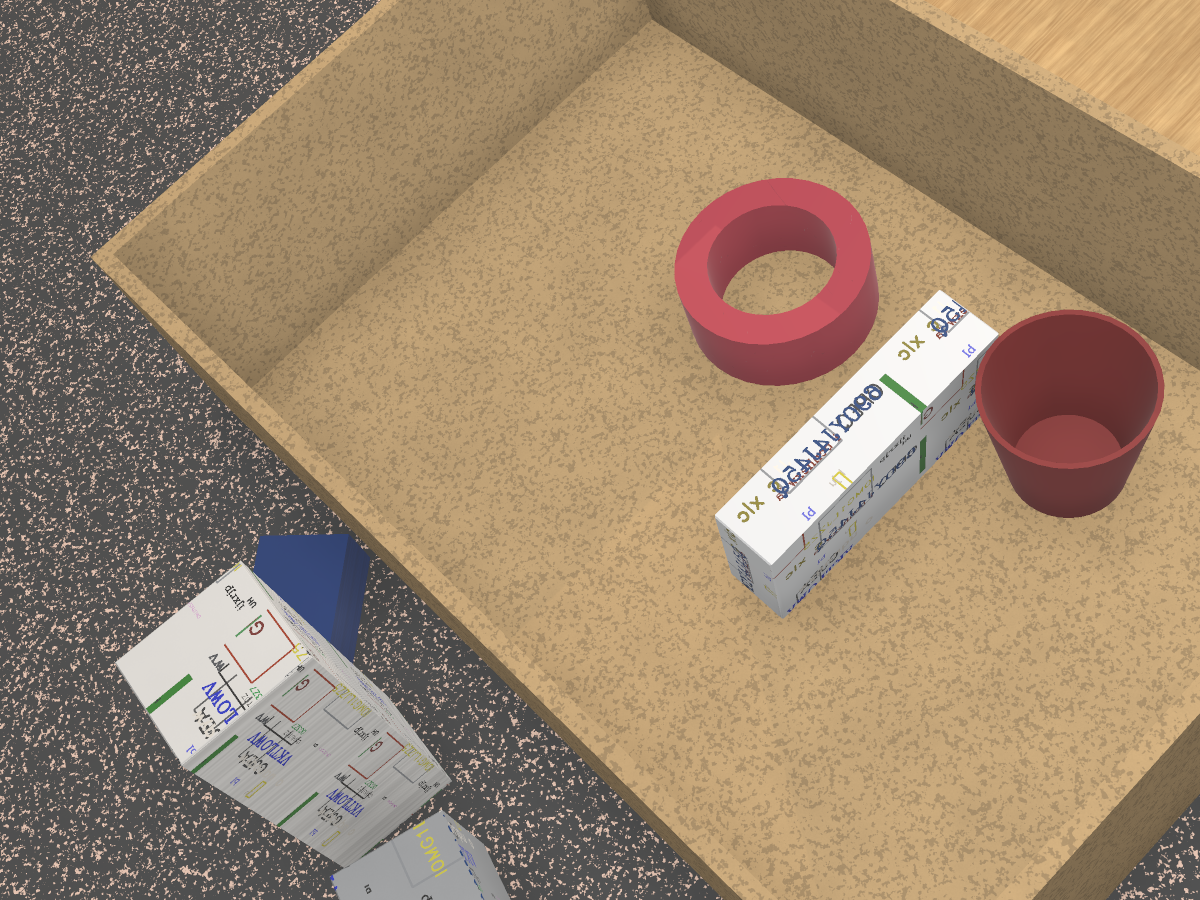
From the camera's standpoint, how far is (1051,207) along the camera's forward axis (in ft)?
2.94

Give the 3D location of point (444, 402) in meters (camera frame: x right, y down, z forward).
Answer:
(-0.097, -0.030, 1.020)

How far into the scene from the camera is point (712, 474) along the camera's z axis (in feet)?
3.12

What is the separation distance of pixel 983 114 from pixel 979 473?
0.643 feet

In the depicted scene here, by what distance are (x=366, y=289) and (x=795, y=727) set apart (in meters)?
0.42

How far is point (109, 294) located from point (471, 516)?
33.9cm

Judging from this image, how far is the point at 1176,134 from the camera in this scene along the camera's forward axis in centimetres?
187.0

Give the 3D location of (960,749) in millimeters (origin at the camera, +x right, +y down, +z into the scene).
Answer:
(186, 154, 843)

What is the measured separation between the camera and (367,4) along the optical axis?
120.1 centimetres

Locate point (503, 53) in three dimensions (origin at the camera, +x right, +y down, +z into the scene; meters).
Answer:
(-0.061, -0.252, 1.041)

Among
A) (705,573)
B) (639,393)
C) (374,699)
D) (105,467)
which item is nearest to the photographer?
(374,699)

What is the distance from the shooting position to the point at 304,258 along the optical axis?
1025 millimetres

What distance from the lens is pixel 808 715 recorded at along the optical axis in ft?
2.86

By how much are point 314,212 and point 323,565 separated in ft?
0.73

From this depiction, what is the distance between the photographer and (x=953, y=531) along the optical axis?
2.948ft

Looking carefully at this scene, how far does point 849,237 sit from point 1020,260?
107mm

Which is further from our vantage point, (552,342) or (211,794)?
(552,342)

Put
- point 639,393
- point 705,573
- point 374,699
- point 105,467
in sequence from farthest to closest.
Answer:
point 105,467 → point 639,393 → point 705,573 → point 374,699

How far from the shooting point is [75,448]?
1.08 metres

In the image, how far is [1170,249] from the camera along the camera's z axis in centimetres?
83.7

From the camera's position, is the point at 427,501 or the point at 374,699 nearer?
the point at 374,699

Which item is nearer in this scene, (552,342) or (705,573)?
(705,573)

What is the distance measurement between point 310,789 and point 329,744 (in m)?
0.03
